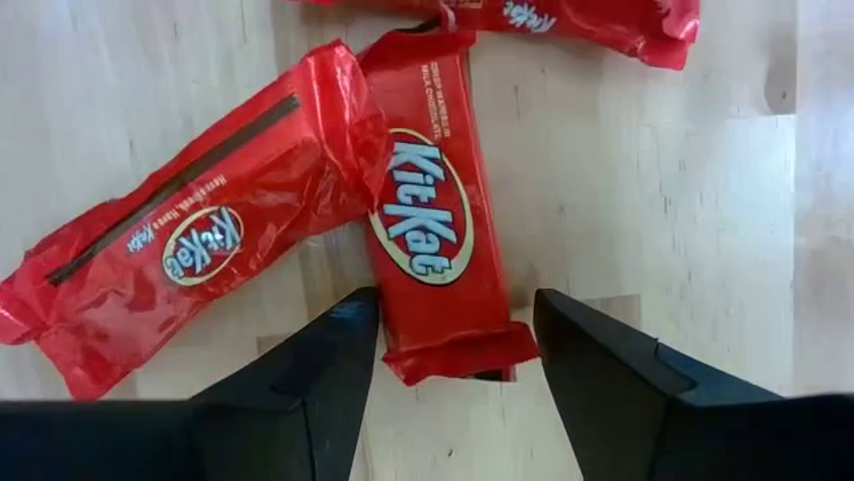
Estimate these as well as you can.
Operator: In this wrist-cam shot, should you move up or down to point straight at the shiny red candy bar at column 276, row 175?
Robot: up
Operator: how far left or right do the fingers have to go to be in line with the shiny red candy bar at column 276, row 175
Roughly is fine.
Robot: left: 0.04 m
